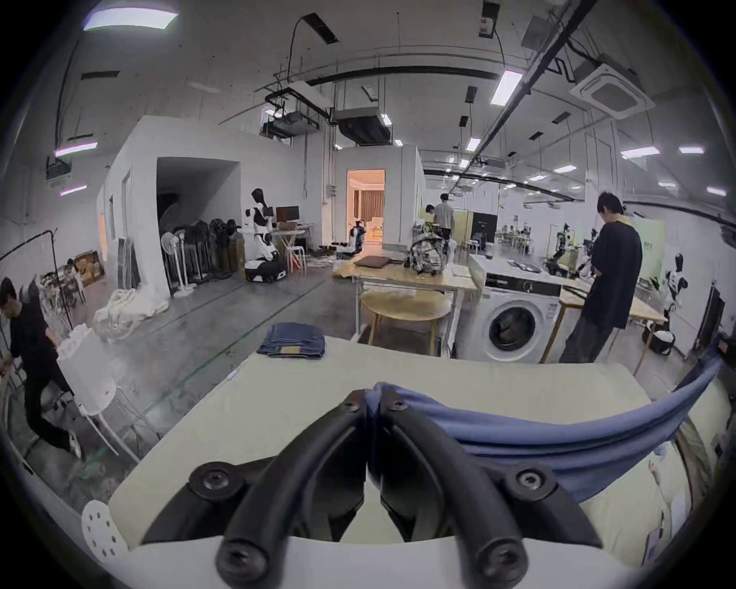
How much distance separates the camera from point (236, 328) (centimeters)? 207.1 cm.
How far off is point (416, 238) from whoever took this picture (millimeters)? 1554 mm.
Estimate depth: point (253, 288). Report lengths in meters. 3.177 m.
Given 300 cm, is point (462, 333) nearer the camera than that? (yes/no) Yes.
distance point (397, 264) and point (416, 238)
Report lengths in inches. 10.3 in.
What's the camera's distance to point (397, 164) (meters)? 5.307 m.
